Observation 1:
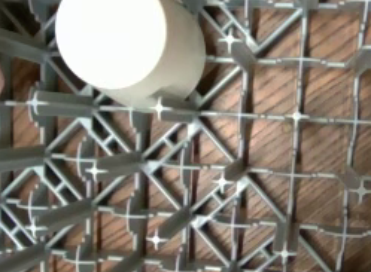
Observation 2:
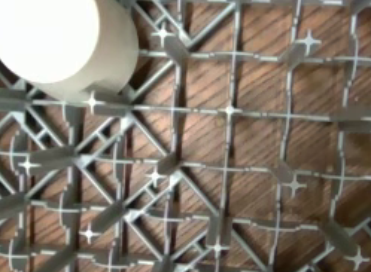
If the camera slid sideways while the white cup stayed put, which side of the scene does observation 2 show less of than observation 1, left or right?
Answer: Left.
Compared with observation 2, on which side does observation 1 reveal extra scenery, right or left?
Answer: Left.
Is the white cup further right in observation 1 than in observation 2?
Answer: Yes.
